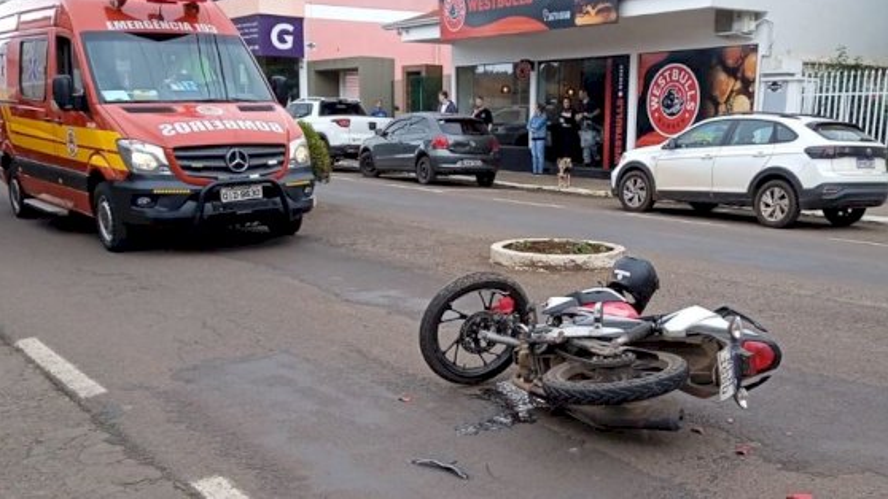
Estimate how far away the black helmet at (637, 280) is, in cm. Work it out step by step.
Edges: (615, 262), (653, 295)
Real span: about 26.7 cm
Span in pixels = sqrt((653 - 615)^2 + (295 - 262)^2) = 50 px
Focal length: about 910 px
Depth = focal length * real span / span in pixels = 910 * 26.7 / 50 = 485.9 cm
